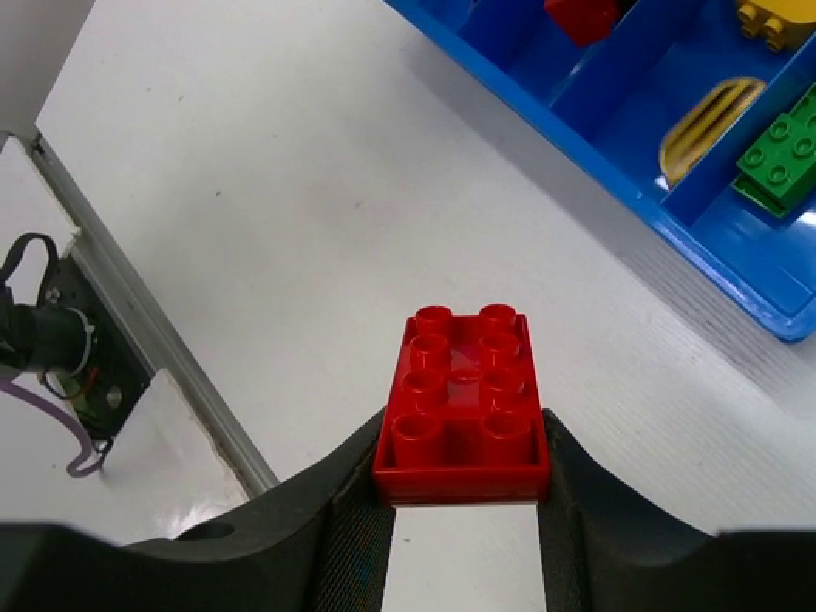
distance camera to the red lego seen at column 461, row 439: 4.6 inches.
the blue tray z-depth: 13.5 inches.
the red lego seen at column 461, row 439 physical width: 1.2 inches.
